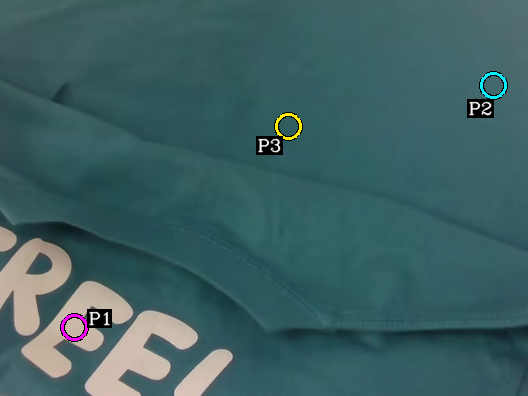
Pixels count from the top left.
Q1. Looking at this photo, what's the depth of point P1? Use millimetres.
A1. 303 mm

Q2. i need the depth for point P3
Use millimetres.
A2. 374 mm

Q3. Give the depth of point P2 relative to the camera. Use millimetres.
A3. 388 mm

